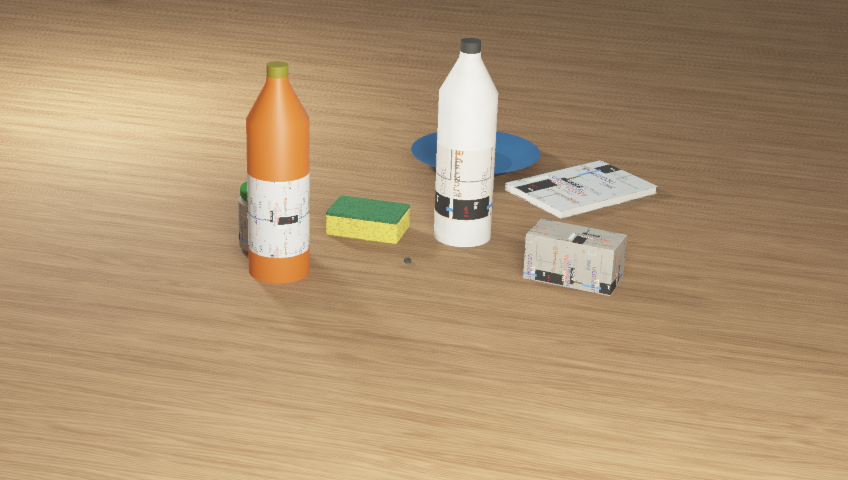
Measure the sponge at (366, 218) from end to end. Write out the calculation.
Real size: about 12.7 cm
Endpoints: (326, 213), (408, 224)
Apparent size = sqrt((408 - 326)^2 + (224 - 213)^2) = 83 px
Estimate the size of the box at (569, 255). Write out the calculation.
Real size: about 14.3 cm
Endpoints: (525, 247), (623, 266)
Apparent size = sqrt((623 - 525)^2 + (266 - 247)^2) = 100 px
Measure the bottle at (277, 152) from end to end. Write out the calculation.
Real size: about 31.7 cm
Endpoints: (276, 61), (280, 282)
Apparent size = sqrt((280 - 276)^2 + (282 - 61)^2) = 221 px
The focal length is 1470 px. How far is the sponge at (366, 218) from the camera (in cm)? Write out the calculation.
Distance from the camera = focal length * real size / apparent size = 1470 * 12.7 / 83 = 224.9 cm
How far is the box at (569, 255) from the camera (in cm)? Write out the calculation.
Distance from the camera = focal length * real size / apparent size = 1470 * 14.3 / 100 = 210.2 cm
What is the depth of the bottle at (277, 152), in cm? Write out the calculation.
Distance from the camera = focal length * real size / apparent size = 1470 * 31.7 / 221 = 210.9 cm
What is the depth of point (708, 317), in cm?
203.7
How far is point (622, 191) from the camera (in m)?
2.429
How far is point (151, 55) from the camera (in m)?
3.100
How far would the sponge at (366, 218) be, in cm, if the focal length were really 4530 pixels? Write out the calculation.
Distance from the camera = focal length * real size / apparent size = 4530 * 12.7 / 83 = 693.1 cm
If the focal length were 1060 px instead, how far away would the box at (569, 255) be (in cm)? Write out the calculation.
Distance from the camera = focal length * real size / apparent size = 1060 * 14.3 / 100 = 151.6 cm
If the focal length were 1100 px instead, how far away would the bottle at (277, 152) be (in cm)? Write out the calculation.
Distance from the camera = focal length * real size / apparent size = 1100 * 31.7 / 221 = 157.8 cm
